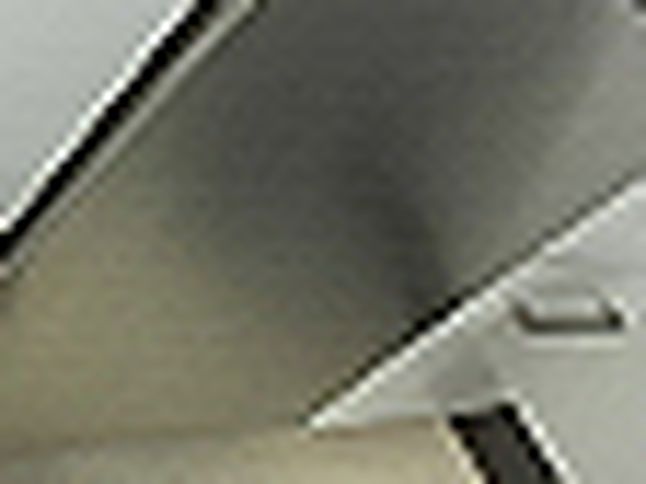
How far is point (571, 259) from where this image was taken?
1191mm

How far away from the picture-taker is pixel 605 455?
1564 millimetres

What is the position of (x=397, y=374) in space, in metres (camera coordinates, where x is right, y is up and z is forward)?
(0.083, -0.155, 1.286)

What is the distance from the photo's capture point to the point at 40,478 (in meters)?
1.095

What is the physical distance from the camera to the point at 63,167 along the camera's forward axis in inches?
23.94

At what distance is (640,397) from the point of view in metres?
1.533

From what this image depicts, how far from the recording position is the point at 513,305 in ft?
4.101

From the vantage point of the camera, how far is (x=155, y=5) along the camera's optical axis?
513mm

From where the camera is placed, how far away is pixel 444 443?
1665mm

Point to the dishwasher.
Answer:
(397,167)
